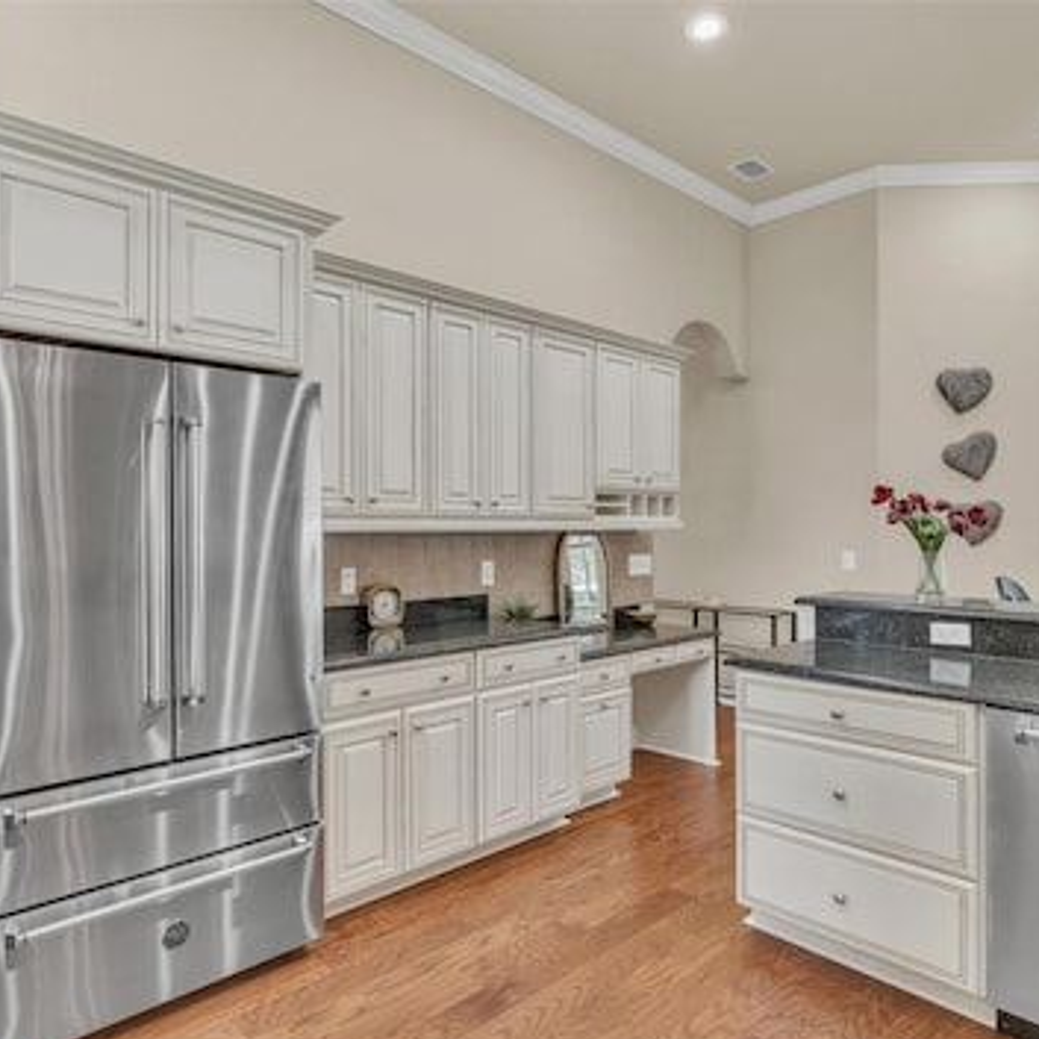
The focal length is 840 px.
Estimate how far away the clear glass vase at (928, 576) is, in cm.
302.3
